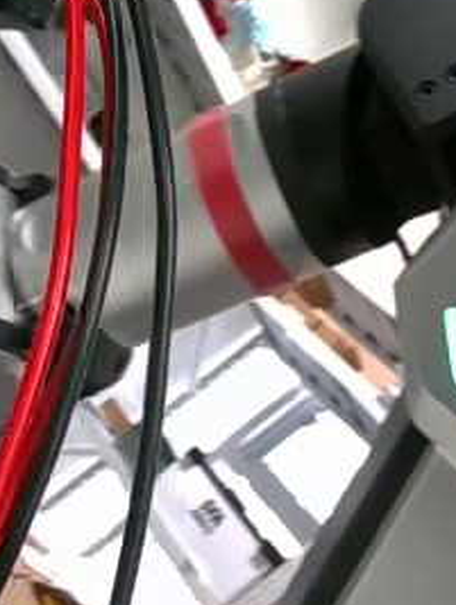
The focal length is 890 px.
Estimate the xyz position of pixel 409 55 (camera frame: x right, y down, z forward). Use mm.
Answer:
(71, -97, 366)

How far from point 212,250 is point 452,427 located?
0.23 m

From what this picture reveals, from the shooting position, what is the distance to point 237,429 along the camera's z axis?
15.004 feet

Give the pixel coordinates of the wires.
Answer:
[46, 356]

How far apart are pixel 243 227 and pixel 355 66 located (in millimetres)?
90

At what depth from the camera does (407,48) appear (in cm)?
36.8

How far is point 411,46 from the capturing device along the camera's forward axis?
0.37 metres

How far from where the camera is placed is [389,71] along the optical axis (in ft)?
1.22

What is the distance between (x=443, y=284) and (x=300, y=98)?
18.9 centimetres

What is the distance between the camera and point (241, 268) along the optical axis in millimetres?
460

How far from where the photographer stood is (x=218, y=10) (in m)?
3.23

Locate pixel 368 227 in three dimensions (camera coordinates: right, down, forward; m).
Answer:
(0.067, -0.035, 0.434)

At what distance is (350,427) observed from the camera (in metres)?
4.53

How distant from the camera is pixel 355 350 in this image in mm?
4538
